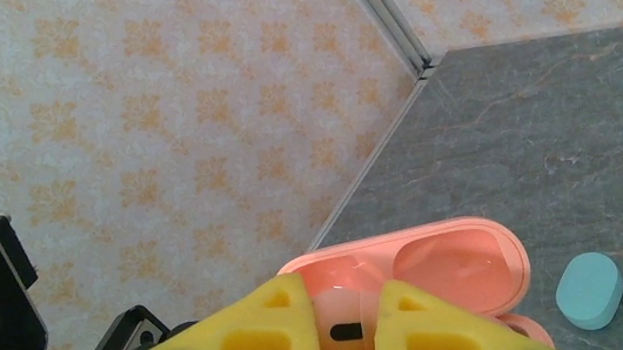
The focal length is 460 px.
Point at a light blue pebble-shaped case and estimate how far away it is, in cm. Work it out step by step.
Pixel: (590, 285)
Edges: (576, 326), (604, 255)
Apparent span = √((604 - 576)² + (326 - 255)²) = 76 px
Real span ≈ 6.1 cm
Distance = focal length × real span / apparent span = 460 × 6.1 / 76 = 36.9 cm
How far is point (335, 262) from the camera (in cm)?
10.5
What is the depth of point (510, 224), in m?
0.47
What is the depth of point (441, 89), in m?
0.73
